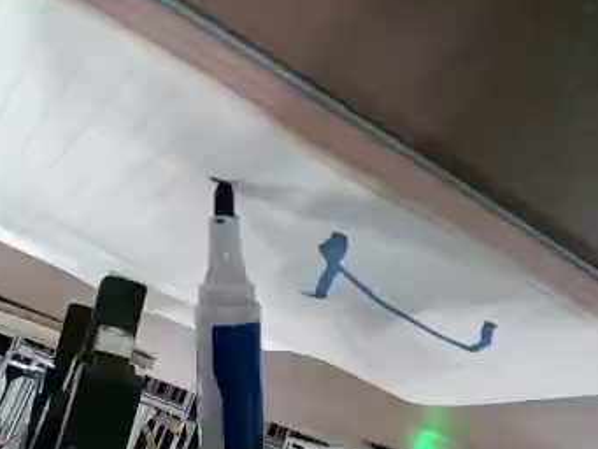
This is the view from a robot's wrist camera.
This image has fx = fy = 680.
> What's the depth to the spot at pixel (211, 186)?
0.152 meters
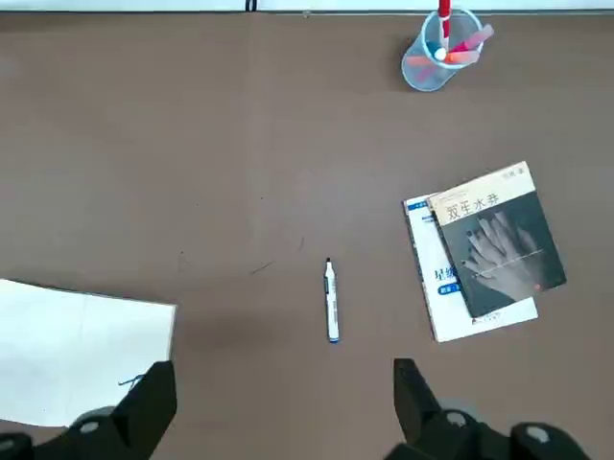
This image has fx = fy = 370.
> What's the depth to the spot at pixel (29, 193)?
0.589 meters
